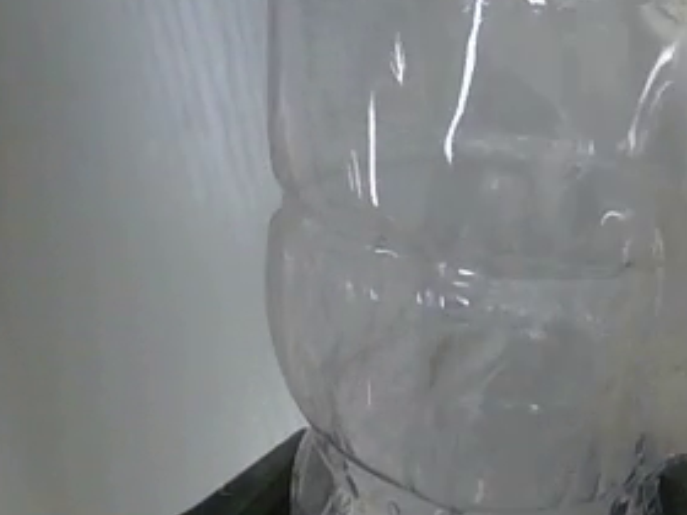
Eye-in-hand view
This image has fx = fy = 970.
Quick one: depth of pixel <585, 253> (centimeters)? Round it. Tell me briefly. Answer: The depth of pixel <585, 253> is 15 cm.
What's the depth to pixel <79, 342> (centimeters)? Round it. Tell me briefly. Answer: Measured from the camera, pixel <79, 342> is 27 cm away.
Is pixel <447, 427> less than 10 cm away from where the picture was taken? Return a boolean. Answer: False
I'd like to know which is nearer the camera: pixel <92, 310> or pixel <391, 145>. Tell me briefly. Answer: Of pixel <92, 310> and pixel <391, 145>, the shallower in depth is pixel <391, 145>.
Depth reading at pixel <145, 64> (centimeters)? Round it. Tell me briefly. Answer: The z-distance from the camera to pixel <145, 64> is 26 cm.
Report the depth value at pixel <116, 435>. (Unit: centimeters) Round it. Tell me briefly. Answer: Along the camera's viewing axis, pixel <116, 435> is 27 cm out.
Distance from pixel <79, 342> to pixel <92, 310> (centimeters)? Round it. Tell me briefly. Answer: The 3D distance between pixel <92, 310> and pixel <79, 342> comes to 1 cm.
